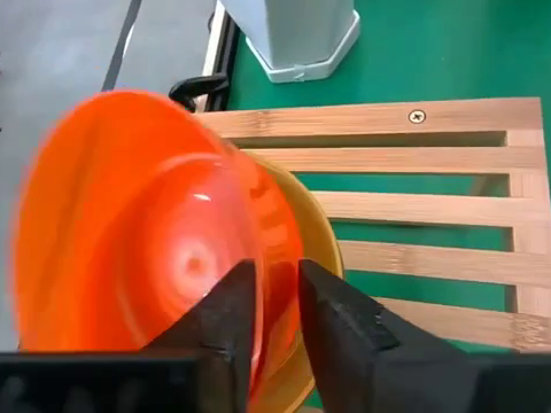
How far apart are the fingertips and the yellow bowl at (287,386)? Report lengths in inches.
1.4
